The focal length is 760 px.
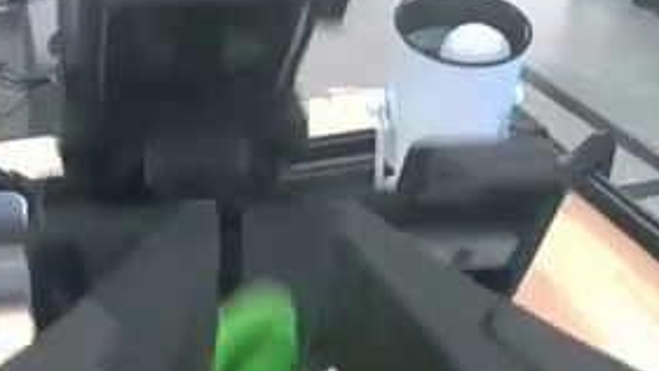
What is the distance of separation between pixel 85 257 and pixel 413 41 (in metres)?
0.530

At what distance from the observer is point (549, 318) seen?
63.7 centimetres

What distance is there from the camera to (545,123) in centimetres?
274.3

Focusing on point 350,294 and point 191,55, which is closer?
point 350,294

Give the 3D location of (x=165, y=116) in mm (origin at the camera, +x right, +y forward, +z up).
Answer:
(-38, 172, 16)

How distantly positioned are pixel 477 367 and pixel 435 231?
0.435ft

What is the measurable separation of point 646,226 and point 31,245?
655 millimetres

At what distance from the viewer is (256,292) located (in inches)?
6.24

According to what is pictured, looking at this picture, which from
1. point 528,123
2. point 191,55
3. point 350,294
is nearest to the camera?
point 350,294

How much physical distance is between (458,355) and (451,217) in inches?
5.17

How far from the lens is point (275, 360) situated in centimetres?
14.9

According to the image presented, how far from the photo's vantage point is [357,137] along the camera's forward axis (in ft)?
2.728

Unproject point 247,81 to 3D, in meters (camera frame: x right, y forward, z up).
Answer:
(-0.019, 0.174, 0.024)

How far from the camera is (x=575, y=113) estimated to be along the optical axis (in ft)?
9.178

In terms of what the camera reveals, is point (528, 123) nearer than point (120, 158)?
No

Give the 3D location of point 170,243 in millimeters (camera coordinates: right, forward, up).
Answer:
(-19, 90, -7)

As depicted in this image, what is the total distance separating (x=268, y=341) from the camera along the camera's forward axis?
0.151 m

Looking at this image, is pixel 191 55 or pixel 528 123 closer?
pixel 191 55

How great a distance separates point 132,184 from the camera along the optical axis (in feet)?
0.568

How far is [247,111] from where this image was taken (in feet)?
0.589

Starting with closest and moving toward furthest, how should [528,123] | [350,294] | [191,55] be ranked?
[350,294]
[191,55]
[528,123]
